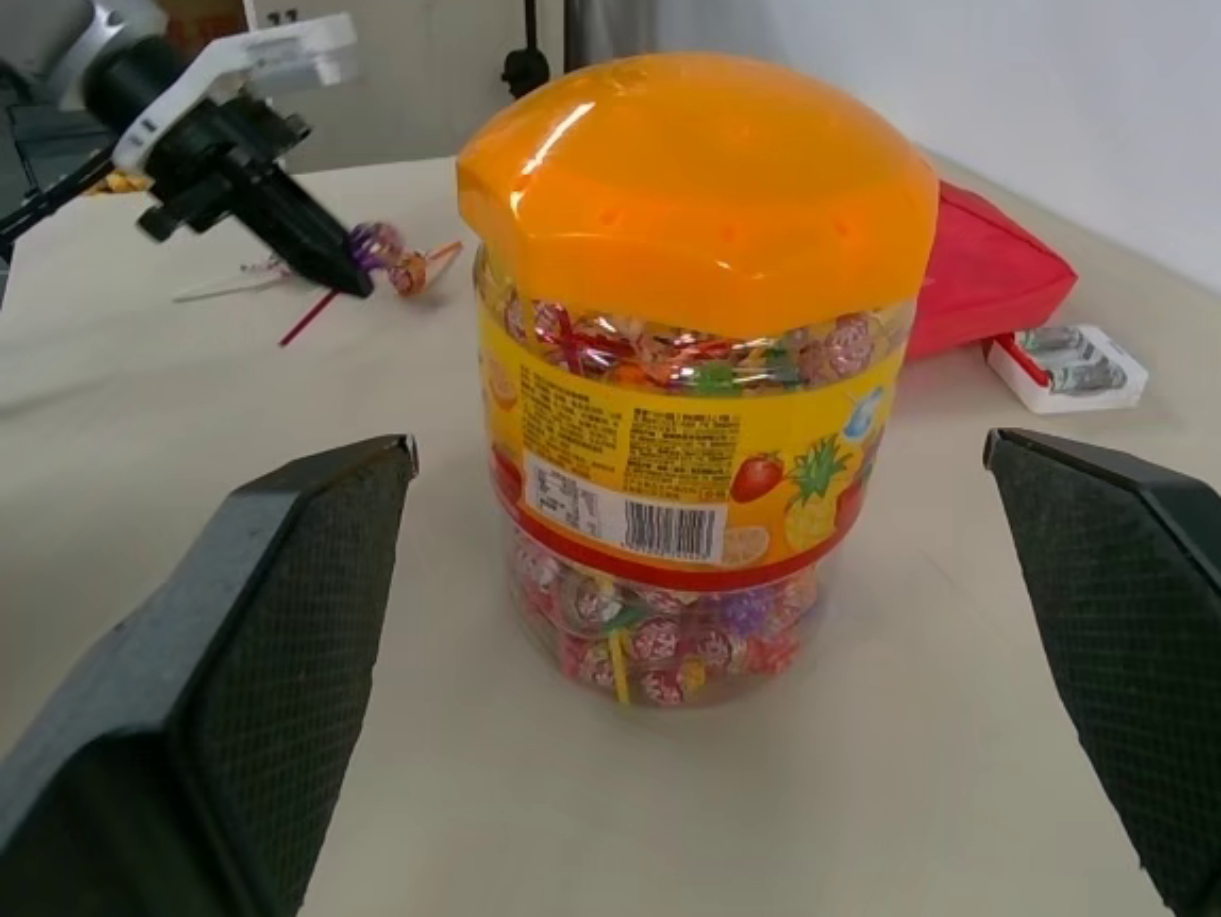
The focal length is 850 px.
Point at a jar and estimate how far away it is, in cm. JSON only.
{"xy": [707, 230], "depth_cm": 20.6}
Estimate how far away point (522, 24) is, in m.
1.236
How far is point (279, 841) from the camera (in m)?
0.066
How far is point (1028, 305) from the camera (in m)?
0.527
